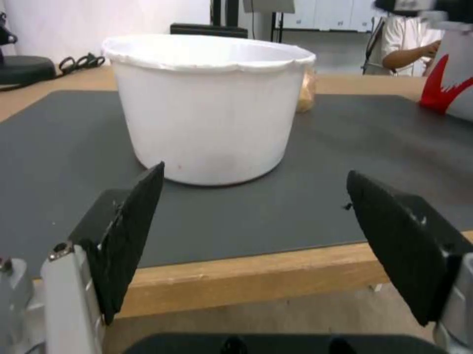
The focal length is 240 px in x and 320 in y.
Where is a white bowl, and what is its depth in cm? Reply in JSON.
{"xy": [209, 102], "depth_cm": 20.3}
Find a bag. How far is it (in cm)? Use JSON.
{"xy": [447, 94], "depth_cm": 47.7}
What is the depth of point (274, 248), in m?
0.188
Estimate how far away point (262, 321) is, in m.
1.034
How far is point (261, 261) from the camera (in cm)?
17.8
